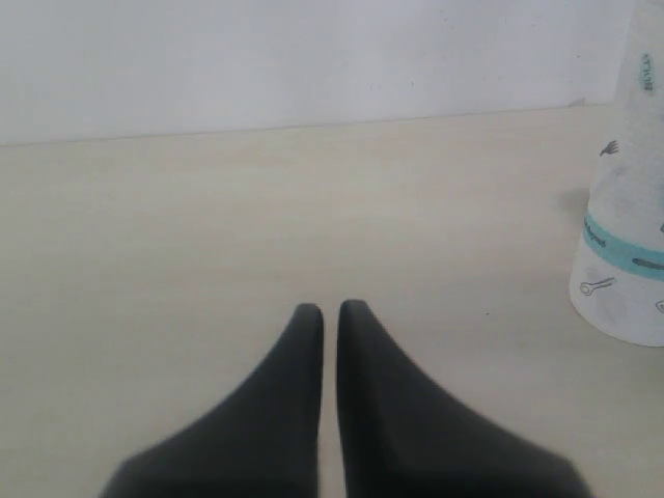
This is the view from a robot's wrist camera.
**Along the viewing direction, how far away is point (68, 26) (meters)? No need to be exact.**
0.61 m

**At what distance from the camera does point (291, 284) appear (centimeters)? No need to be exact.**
42 cm

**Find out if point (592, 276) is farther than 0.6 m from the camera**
no

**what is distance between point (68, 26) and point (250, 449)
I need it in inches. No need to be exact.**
27 in

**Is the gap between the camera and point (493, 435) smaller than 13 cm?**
yes

